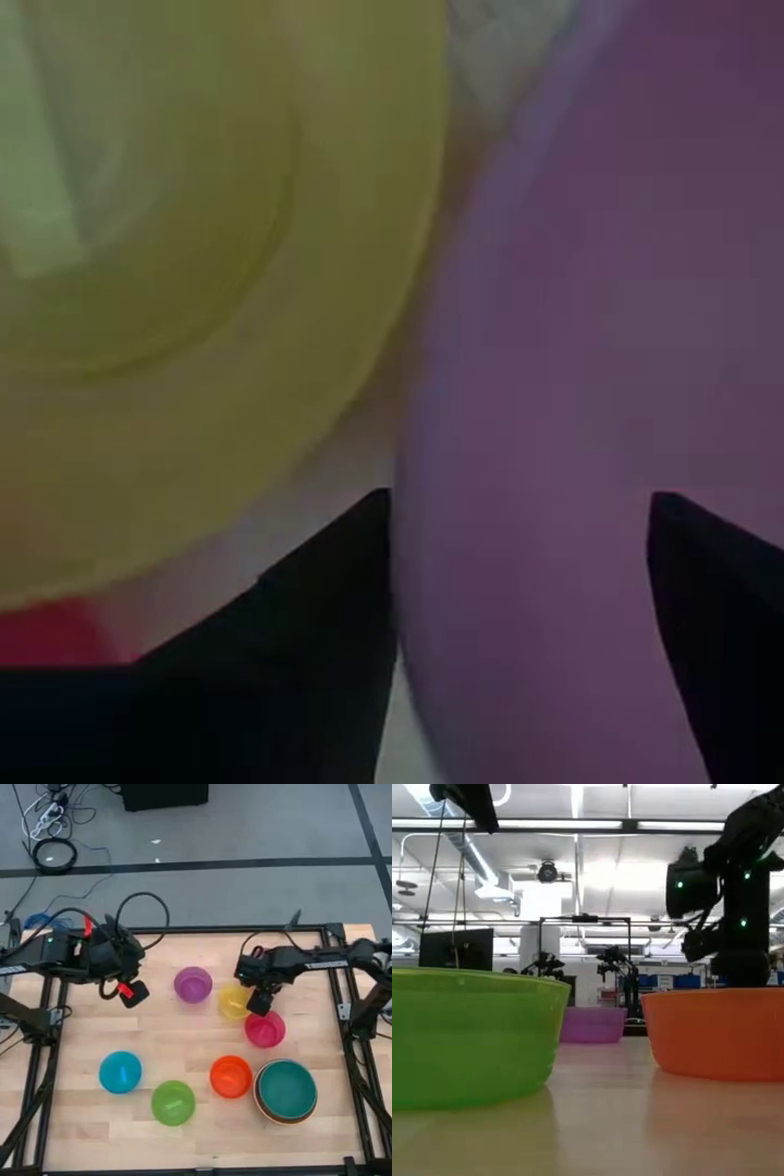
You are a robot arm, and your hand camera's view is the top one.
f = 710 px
**Question:** Find the distance between point (9,253) and the camera. Answer in m. Reply in plain English.
**Answer:** I'd estimate 0.117m.

**Question:** Say whether point (145,547) is located less than 0.056m from the camera that shot this.
**Answer:** no

**Question:** Of the two, point (253,576) and point (585,196), which is closest to the camera? Reply in plain English.
**Answer:** The nearer one is point (585,196).

**Question:** How far are point (145,547) and point (312,74) from each other (m)? Reply in plain English.
**Answer:** Estimated: 0.082m.

**Question:** Give me the range from the camera to point (312,74). Answer in m. Reply in plain English.
**Answer:** Approximately 0.115m.

**Question:** From this vantage point, how far off is point (234,196) (m)? Reply in plain English.
**Answer:** 0.118m, roughly.

**Question:** Quick one: depth of point (547,416) (m)? Reply in plain English.
**Answer:** The camera is 0.123m from point (547,416).

**Question:** Say how far point (585,196) is from point (253,576). Answer in m. Reply in plain English.
**Answer:** They're about 0.092m apart.

